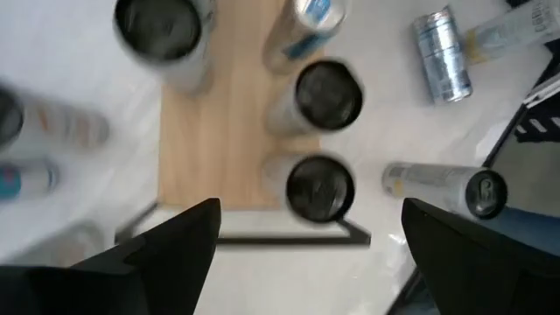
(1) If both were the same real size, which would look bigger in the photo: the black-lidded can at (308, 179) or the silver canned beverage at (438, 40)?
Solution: The black-lidded can
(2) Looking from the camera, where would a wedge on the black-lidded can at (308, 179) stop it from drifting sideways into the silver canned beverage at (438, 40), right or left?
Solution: Right
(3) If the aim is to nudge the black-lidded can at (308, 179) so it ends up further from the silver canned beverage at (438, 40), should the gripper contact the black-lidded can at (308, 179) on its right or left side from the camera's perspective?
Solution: Right
